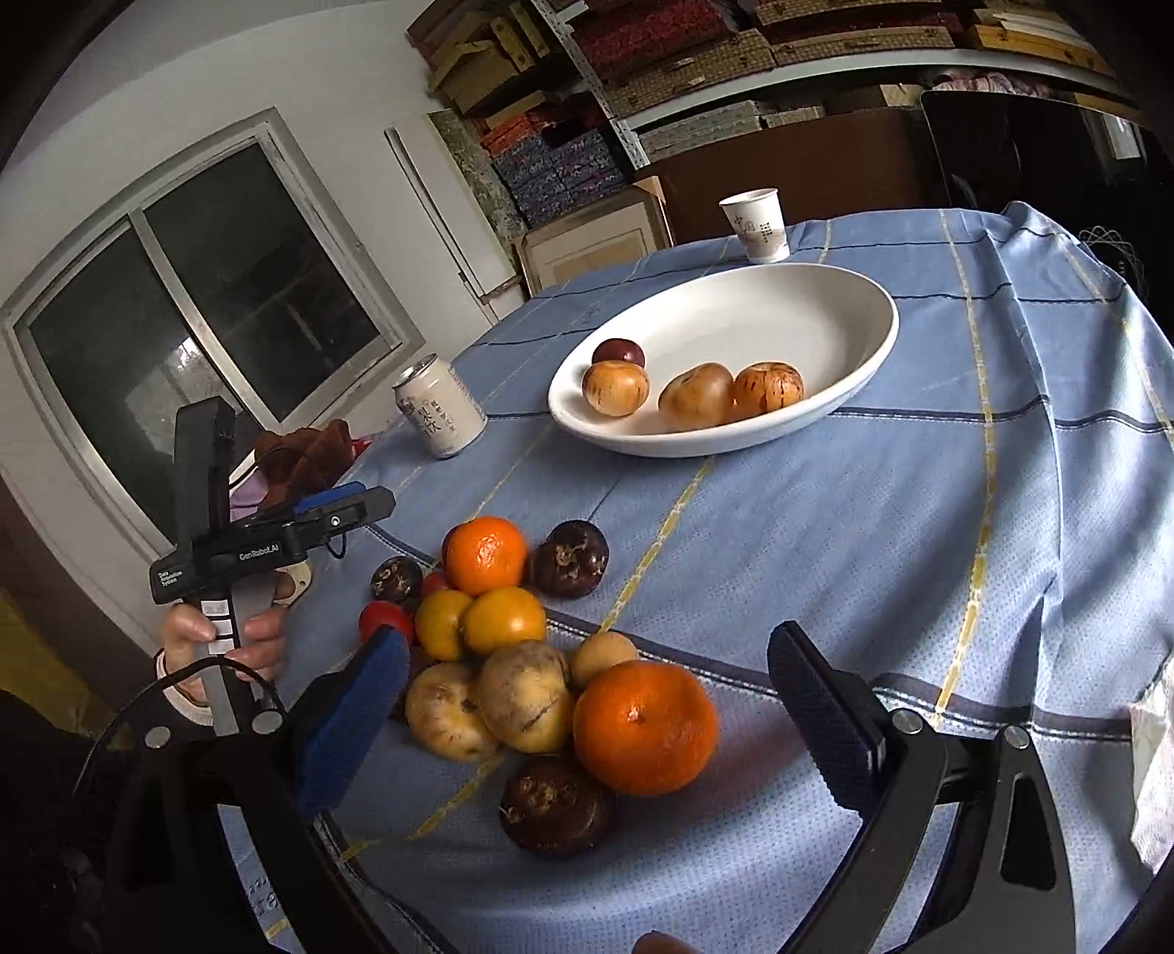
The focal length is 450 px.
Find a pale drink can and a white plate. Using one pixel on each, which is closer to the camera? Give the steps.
Pale drink can: pixel (439, 415), depth ≈ 39.5 cm
White plate: pixel (830, 323), depth ≈ 28.4 cm
Depths: 28.4 < 39.5
Closer to the camera: white plate
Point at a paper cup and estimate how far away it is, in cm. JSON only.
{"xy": [760, 224], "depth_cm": 41.6}
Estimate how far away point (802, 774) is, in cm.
10.7
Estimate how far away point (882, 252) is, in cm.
35.5
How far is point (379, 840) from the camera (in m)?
0.145
